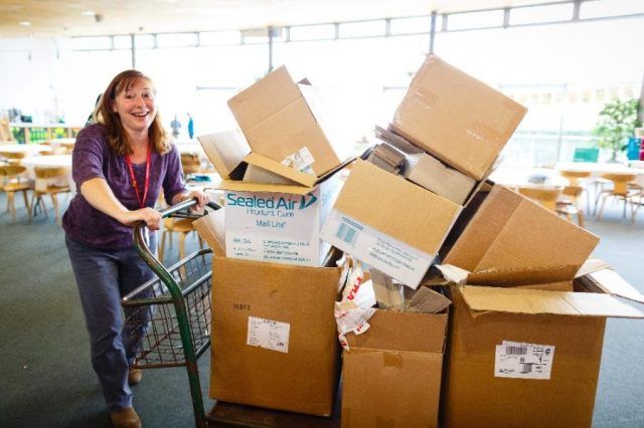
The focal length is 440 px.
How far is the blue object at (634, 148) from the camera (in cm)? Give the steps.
Endpoints: (634, 137), (634, 160)
Physical span ≈ 33.2 cm
Apparent span = 160 − 137 = 23 px
Depth = focal length × physical span ÷ apparent span = 440 × 33.2 ÷ 23 = 635.1 cm
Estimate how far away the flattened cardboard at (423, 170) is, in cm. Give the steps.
Endpoints: (375, 143), (469, 198)
Physical span ≈ 31.6 cm
Apparent span = √((469 − 375)² + (198 − 143)²) = 109 px
Depth = focal length × physical span ÷ apparent span = 440 × 31.6 ÷ 109 = 127.6 cm
